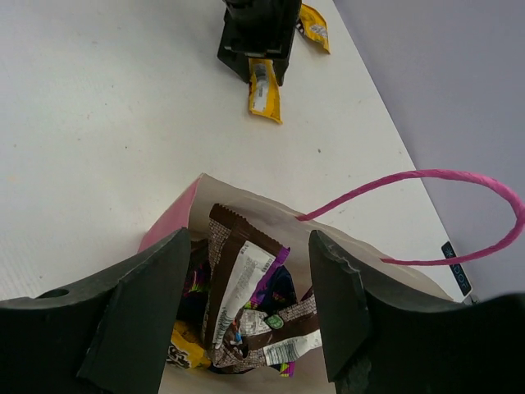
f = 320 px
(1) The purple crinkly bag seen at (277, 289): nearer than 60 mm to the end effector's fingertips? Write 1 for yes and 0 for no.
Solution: 0
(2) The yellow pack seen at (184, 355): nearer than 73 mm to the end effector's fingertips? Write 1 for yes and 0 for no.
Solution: 0
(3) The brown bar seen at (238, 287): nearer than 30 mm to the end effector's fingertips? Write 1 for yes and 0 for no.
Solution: 0
